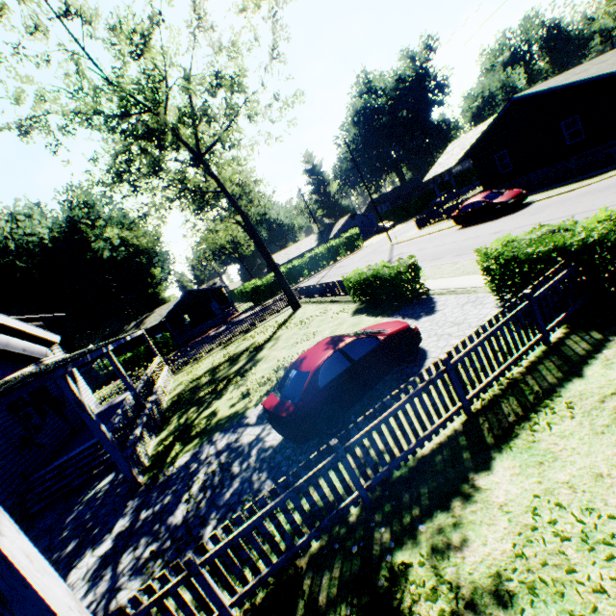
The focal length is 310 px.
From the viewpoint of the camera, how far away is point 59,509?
1116 centimetres

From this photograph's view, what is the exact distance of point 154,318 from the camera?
51281 millimetres

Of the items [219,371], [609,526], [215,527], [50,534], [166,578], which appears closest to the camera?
[609,526]

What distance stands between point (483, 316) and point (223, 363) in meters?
15.9

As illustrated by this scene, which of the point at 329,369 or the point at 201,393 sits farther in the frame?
the point at 201,393

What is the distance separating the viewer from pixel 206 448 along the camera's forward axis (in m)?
9.95

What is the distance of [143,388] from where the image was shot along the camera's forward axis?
15766mm

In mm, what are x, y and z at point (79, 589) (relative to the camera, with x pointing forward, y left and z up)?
(6637, 4926, -6066)

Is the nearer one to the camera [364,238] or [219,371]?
[219,371]

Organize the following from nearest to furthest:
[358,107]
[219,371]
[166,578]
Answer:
1. [166,578]
2. [219,371]
3. [358,107]

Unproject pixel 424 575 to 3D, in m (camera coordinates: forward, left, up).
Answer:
(3.78, -1.44, -3.28)

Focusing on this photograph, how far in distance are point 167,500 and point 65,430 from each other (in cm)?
1293

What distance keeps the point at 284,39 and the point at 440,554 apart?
26879 millimetres

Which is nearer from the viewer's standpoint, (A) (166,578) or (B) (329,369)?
(A) (166,578)

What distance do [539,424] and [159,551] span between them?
25.4 ft

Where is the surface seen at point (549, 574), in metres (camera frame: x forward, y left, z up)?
(3.25, -2.55, -2.81)

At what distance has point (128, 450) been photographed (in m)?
9.93

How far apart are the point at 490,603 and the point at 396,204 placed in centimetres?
7253

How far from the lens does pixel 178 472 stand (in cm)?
937

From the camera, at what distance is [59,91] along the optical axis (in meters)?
18.7

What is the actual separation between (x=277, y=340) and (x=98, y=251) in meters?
52.6

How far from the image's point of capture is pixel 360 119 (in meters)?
75.3

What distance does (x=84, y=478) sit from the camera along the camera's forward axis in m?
12.0
